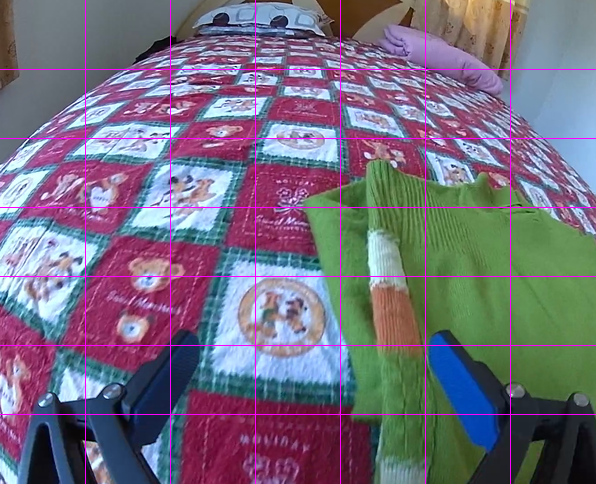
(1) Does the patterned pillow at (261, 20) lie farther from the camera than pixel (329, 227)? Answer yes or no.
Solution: Yes
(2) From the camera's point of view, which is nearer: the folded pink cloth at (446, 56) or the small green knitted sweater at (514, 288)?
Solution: The small green knitted sweater
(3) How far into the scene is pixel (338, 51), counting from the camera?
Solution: 0.791 meters
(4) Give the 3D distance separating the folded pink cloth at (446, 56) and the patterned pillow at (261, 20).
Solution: 0.803 meters
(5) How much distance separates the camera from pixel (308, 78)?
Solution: 0.485 meters
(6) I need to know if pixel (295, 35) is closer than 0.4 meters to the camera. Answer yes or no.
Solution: No
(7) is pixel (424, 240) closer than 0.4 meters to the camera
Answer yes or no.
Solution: Yes
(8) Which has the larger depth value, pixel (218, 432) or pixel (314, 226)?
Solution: Pixel (314, 226)
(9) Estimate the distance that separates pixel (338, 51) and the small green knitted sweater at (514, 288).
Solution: 0.941 meters
